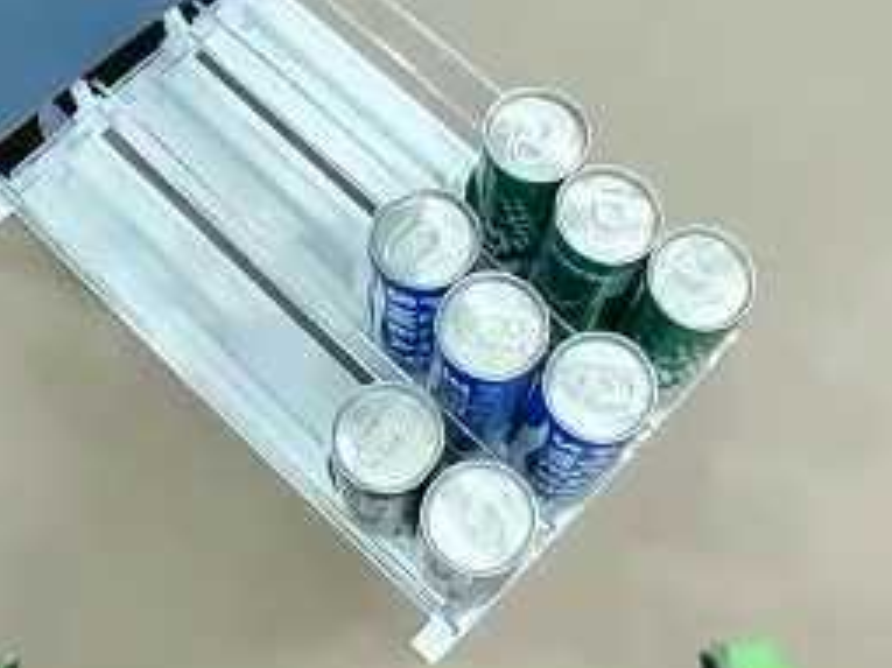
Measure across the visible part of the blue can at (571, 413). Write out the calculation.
Actual size ≈ 4.6 cm
Endpoints: (532, 394), (626, 441)
Size in pixels = √((626 - 532)² + (441 - 394)²) = 105 px
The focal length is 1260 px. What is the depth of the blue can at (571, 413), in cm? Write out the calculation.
Distance from the camera = focal length · actual size / size in pixels = 1260 · 4.6 / 105 = 55.2 cm
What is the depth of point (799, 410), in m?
0.689
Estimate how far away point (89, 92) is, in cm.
74.6
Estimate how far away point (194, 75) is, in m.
0.762
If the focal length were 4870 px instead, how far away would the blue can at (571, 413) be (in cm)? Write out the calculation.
Distance from the camera = focal length · actual size / size in pixels = 4870 · 4.6 / 105 = 213.4 cm
